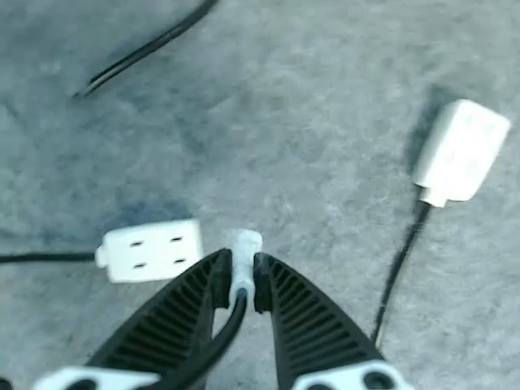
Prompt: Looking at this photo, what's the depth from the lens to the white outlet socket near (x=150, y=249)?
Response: 196 millimetres

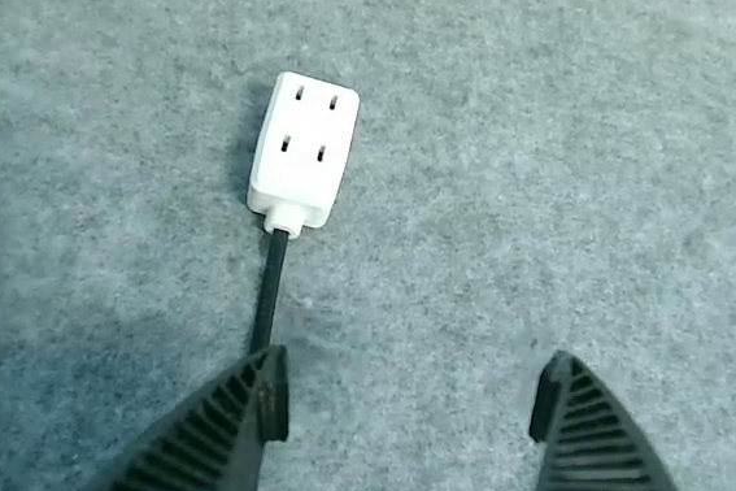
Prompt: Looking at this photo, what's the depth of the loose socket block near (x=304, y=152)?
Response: 195 millimetres

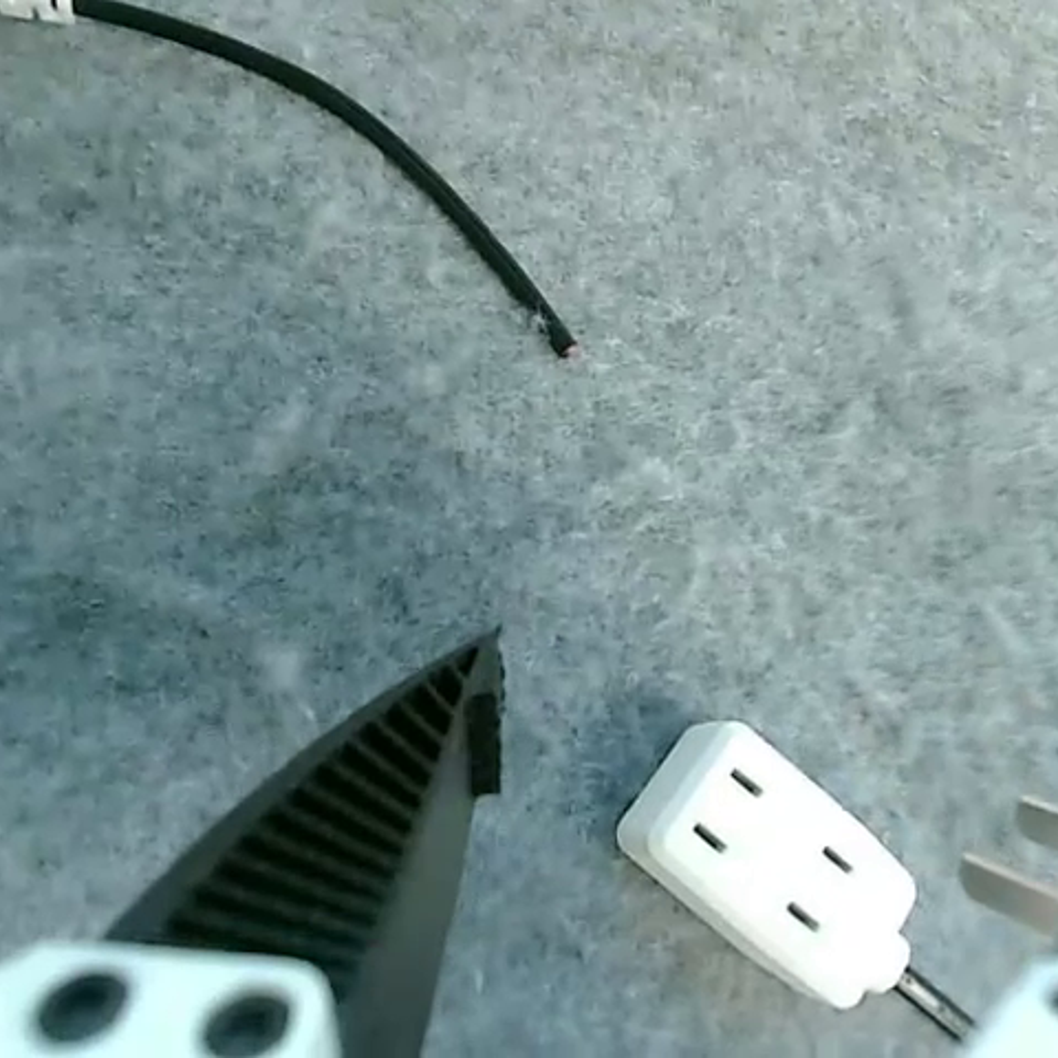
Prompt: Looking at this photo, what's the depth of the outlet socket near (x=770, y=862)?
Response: 133 millimetres

